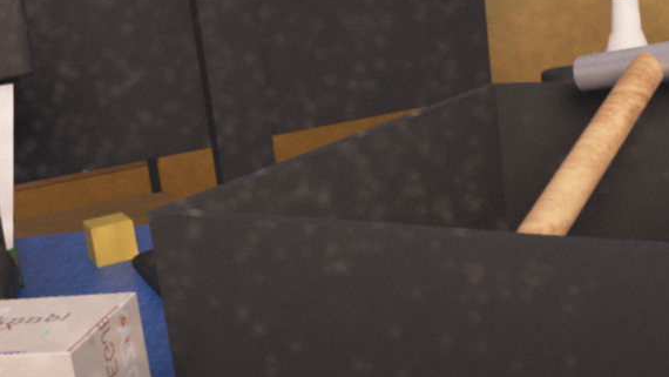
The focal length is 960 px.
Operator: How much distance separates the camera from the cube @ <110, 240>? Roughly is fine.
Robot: Around 102 centimeters.
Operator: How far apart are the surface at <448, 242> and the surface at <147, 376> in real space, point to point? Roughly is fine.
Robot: Around 14 centimeters.
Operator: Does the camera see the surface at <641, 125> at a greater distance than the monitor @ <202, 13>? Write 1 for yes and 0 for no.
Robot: 0
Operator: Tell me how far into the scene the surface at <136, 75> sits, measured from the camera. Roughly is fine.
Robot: Around 90 centimeters.
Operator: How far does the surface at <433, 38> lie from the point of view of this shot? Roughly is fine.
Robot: Around 102 centimeters.
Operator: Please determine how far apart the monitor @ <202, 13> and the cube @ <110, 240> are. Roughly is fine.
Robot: Around 28 centimeters.
